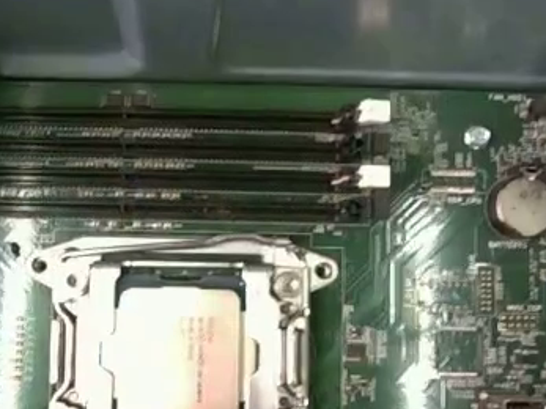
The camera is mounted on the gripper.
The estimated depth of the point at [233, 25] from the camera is 17.4 cm.
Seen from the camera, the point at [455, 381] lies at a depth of 21.2 cm.
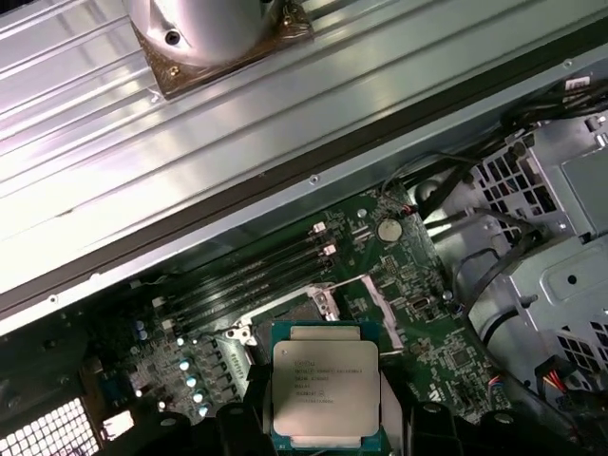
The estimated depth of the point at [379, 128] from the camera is 18.2 cm.
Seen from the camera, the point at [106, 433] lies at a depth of 28.7 cm.
